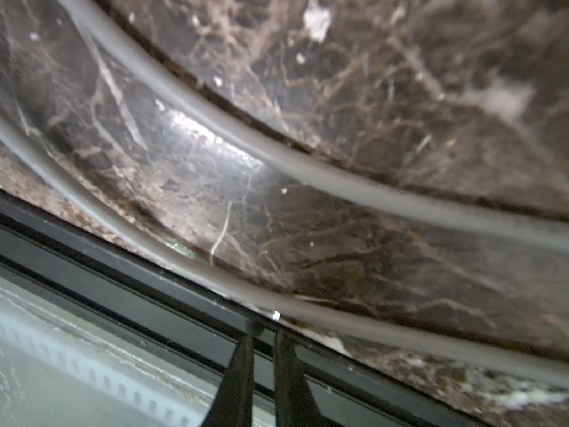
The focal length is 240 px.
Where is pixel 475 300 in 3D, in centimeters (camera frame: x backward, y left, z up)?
(-7.4, -5.5, -2.4)

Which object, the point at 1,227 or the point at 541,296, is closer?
the point at 541,296

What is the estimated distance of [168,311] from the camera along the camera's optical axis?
10.2 cm

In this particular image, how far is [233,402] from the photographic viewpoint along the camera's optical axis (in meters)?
0.06

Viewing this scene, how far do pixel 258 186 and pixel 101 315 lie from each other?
0.11m

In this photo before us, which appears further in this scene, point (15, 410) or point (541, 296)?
point (15, 410)

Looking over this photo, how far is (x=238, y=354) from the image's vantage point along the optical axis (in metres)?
0.08

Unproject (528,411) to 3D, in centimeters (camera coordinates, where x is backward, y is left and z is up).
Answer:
(-9.1, -8.4, -6.5)

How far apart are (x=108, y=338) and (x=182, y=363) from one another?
0.138ft

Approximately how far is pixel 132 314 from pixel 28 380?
0.555ft

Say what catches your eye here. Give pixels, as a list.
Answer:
- grey cable (348, 180)

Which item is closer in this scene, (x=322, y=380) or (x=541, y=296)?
(x=541, y=296)

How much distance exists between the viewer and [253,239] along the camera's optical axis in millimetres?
78

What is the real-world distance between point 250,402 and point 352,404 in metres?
0.05

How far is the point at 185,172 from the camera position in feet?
0.23

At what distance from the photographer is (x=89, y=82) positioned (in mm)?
64

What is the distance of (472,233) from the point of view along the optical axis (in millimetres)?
65

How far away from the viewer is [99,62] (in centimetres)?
6.1
